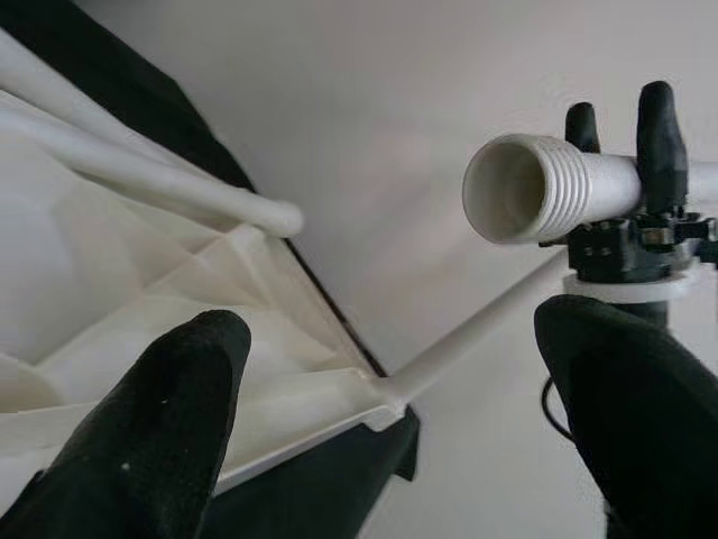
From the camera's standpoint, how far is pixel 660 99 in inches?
10.22

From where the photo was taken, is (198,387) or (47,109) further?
(47,109)

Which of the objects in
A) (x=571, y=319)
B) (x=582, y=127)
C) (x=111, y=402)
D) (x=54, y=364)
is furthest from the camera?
(x=582, y=127)

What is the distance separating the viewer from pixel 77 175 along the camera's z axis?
0.362 m

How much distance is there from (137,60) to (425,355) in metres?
0.726

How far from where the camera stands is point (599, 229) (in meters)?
0.277

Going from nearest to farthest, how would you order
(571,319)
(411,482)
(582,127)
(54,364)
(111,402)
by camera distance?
1. (111,402)
2. (571,319)
3. (54,364)
4. (582,127)
5. (411,482)

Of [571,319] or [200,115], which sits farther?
[200,115]

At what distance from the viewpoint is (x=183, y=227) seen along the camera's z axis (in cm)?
47.9

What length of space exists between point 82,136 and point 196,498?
39.2cm

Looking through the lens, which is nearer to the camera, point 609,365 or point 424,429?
point 609,365

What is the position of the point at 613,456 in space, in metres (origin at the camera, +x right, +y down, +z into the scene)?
(0.039, 0.028, 0.071)

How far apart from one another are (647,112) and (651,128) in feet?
0.034

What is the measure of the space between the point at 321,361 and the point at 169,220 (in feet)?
0.754

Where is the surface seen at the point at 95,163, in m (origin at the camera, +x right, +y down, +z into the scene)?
(-0.219, -0.090, 0.376)

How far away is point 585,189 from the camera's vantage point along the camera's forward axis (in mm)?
224

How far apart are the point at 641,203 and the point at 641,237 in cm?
2.1

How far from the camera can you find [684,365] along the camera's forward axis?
0.066 meters

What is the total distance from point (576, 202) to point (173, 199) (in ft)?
1.275

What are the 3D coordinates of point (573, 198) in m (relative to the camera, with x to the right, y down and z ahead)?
(0.101, -0.036, 0.219)

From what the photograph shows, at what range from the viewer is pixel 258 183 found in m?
0.868

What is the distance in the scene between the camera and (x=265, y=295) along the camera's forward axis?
0.562 meters

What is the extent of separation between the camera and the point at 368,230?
2.735 feet
